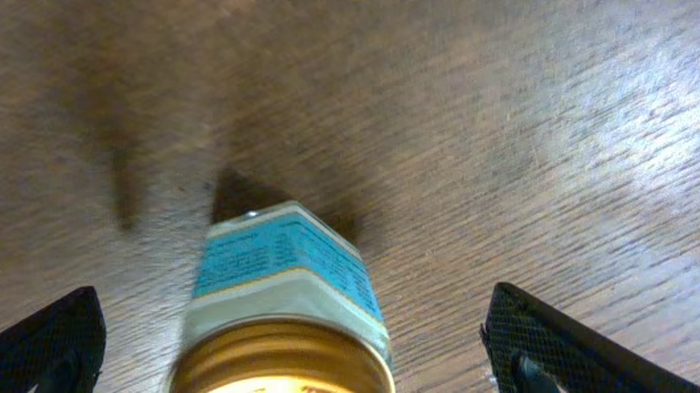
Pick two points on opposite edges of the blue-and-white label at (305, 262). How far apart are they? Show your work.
True span ≈ 3.9 cm
Edge pixels: (205, 250), (365, 270)
Span in the image = √((365 - 205)² + (270 - 250)²) = 161 px
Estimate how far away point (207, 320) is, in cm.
7.5
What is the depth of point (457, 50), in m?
0.103
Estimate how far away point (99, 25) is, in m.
0.098
